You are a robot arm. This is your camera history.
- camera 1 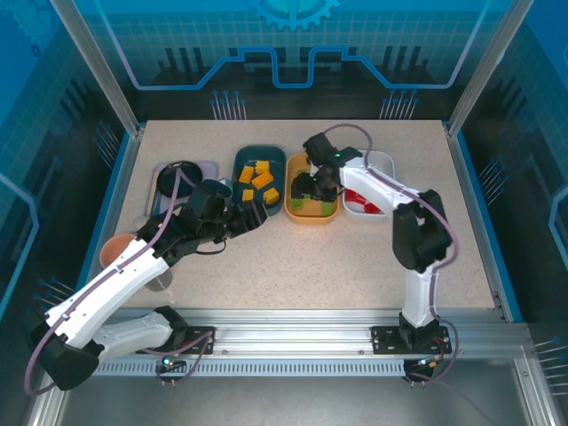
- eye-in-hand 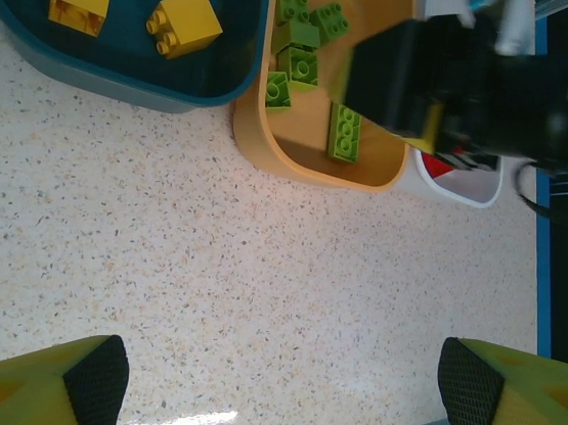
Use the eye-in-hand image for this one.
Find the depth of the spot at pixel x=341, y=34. 0.391 meters
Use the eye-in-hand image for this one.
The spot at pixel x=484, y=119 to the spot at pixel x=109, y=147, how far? 0.242 meters
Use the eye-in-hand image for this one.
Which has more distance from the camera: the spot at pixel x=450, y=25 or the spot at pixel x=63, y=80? The spot at pixel x=63, y=80
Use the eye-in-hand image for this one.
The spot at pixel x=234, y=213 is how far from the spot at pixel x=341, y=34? 0.209 meters
